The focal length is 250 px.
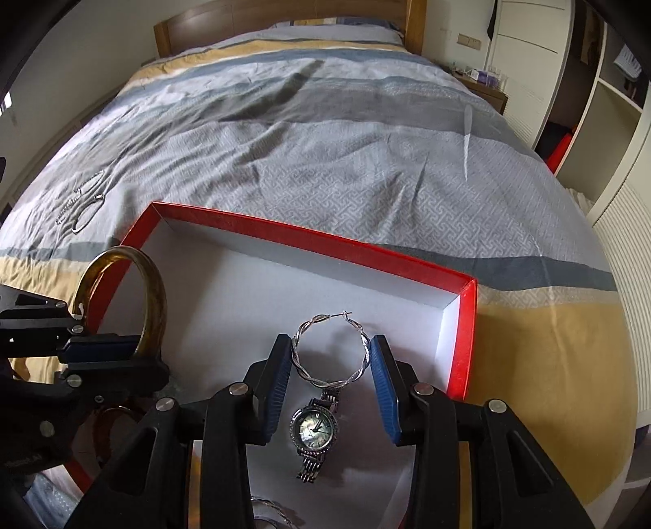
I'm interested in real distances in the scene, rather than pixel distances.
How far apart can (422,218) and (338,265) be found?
0.074 m

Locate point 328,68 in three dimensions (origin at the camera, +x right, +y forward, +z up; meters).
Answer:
(-0.006, 0.439, 0.489)

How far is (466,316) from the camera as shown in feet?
0.325

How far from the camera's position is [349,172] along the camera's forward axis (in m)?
0.187

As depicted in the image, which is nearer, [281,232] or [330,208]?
[281,232]

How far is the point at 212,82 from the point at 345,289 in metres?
0.683

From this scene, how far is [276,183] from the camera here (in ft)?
0.610

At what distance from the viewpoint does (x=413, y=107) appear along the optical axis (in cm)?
27.6

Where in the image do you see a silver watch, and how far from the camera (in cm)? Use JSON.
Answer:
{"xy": [313, 436], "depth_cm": 9.2}

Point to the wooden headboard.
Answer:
(281, 12)

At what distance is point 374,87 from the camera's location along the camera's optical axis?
0.335m

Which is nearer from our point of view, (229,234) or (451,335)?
(451,335)

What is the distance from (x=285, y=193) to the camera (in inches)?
7.03

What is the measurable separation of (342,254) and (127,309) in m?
0.152

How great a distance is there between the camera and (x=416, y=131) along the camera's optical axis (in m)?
0.232

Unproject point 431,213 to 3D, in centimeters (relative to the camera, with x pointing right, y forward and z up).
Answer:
(7.0, 16.2, 4.4)

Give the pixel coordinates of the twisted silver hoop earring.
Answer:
[332,349]

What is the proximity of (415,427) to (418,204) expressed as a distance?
0.479 feet

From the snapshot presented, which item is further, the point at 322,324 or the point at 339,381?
the point at 322,324

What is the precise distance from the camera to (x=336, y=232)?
0.155 m
